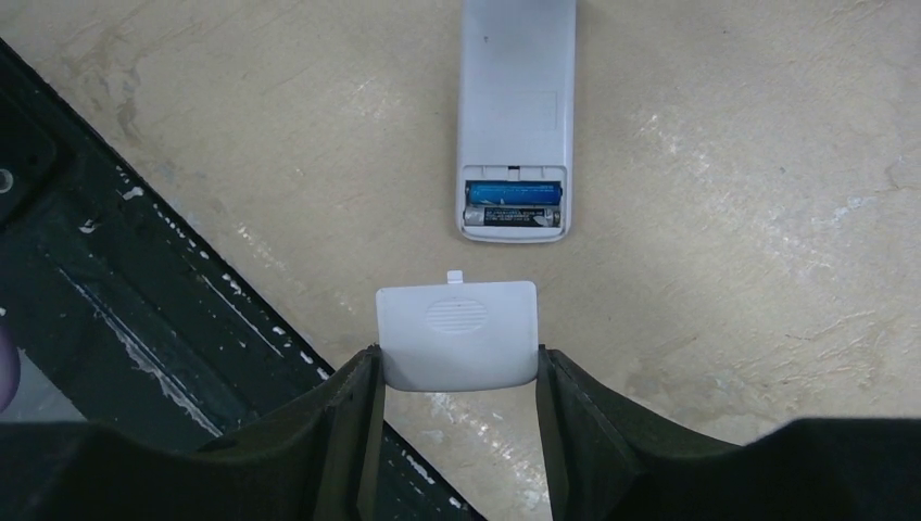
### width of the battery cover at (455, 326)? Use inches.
1.9 inches.

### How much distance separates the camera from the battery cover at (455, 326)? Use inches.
5.6 inches.

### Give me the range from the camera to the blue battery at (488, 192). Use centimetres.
22.3 centimetres.

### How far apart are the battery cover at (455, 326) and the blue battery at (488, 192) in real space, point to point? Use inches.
3.9 inches.

